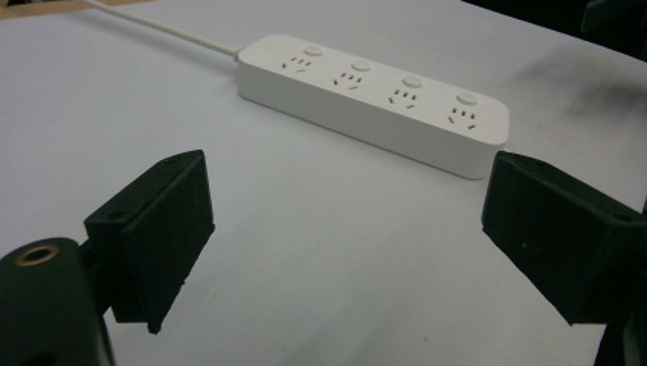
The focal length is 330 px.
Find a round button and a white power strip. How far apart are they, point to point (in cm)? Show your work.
Round button: pixel (412, 81), depth ≈ 25.0 cm
White power strip: pixel (428, 119), depth ≈ 21.7 cm
Offset in the image plane ≈ 3.5 cm
Depth offset = 25.0 − 21.7 = 3.3 cm
Straight-line distance = √(offset in the image plane² + depth offset²) = √(3.5² + 3.3²) = 4.8 cm
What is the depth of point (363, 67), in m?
0.258
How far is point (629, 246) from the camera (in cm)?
6.3
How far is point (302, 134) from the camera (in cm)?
24.1
